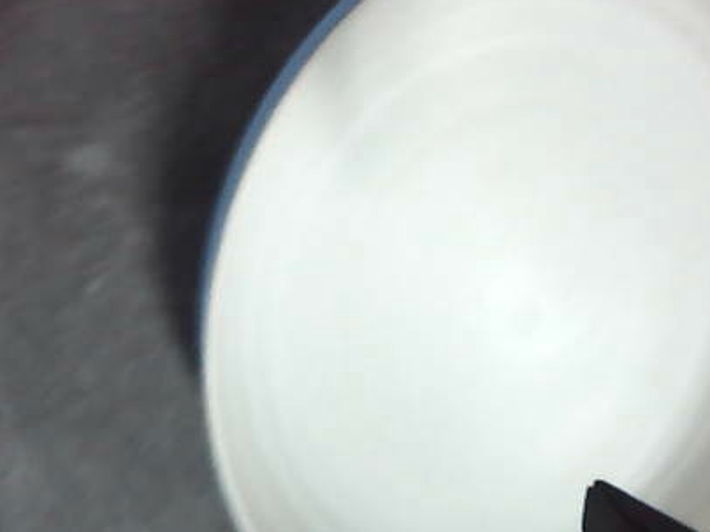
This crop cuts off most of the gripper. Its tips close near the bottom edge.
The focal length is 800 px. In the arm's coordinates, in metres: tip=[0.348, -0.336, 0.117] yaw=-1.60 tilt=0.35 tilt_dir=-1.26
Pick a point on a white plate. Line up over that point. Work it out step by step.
White plate: pixel (508, 299)
Going straight down, the gripper lands at: (201, 375)
Offset right in the picture ~ 0.092 m
Offset up in the picture ~ 0.009 m
Picture right, in the arm's axes = (cos(yaw), sin(yaw)) = (cos(-1.60), sin(-1.60)) = (-0.029, -1.000)
Picture up, in the arm's axes = (-sin(yaw), cos(yaw)) = (1.000, -0.029)
Move = offset right * picture right + offset up * picture up = 0.092 * (-0.029, -1.000) + 0.009 * (1.000, -0.029) = (0.006, -0.092) m
New position = tip + move = (0.348, -0.336) + (0.006, -0.092) = (0.354, -0.428) m
Length of the move = sqrt(0.006**2 + (-0.092)**2) = 0.092 m
Lined up before moving (within 0.02 m)? 0.092 >= 0.02, so no
